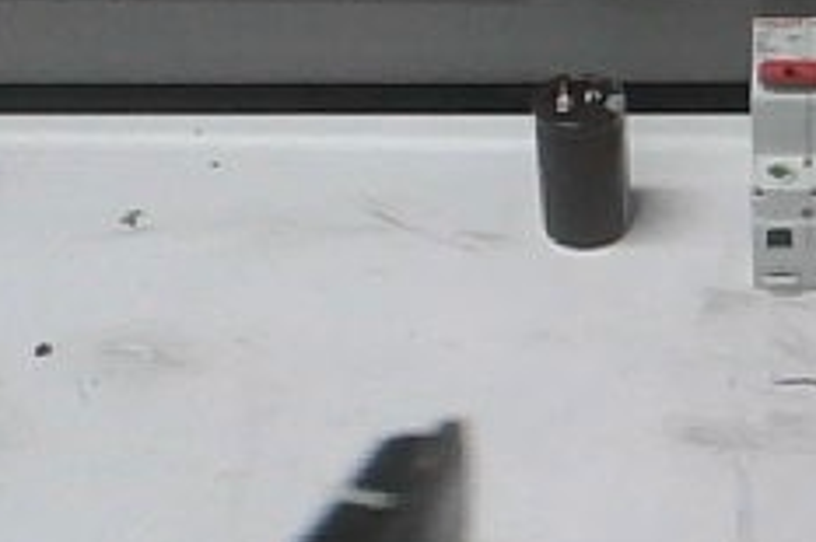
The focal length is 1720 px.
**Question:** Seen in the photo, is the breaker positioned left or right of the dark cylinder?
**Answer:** Right.

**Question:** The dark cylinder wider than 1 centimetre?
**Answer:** Yes.

